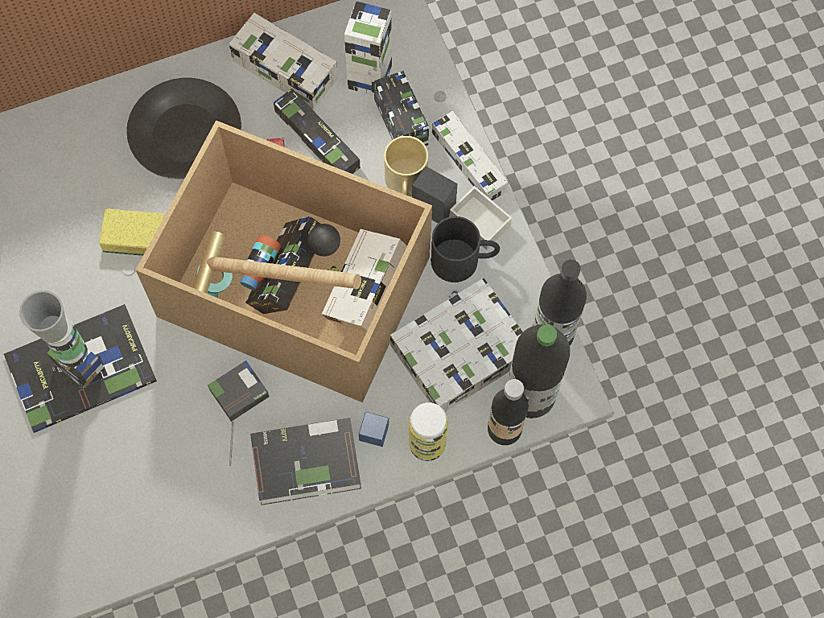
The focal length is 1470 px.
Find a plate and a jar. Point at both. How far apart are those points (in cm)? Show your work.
Plate: pixel (177, 124), depth ~ 273.6 cm
Jar: pixel (427, 431), depth ~ 238.1 cm
Difference in the image plane ~ 71.4 cm
Depth difference = 273.6 - 238.1 = 35.5 cm
Total distance = sqrt(difference in the image plane**2 + depth difference**2) = sqrt(71.4**2 + 35.5**2) = 79.7 cm
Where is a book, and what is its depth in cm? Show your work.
Location: (305, 461)
Edge pixels: (255, 469), (355, 453)
Span in the image = sqrt((355 - 255)**2 + (469 - 453)**2) = 101 px
Real span ~ 17.1 cm
Depth = focal length * real span / span in the image = 1470 * 17.1 / 101 = 248.9 cm
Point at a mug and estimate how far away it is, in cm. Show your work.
Location: (457, 249)
Edge pixels: (437, 223), (475, 269)
Span in the image = sqrt((475 - 437)**2 + (269 - 223)**2) = 60 px
Real span ~ 10.4 cm
Depth = focal length * real span / span in the image = 1470 * 10.4 / 60 = 254.8 cm
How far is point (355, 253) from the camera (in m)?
2.56
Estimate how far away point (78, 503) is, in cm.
248.5
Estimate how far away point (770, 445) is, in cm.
338.2
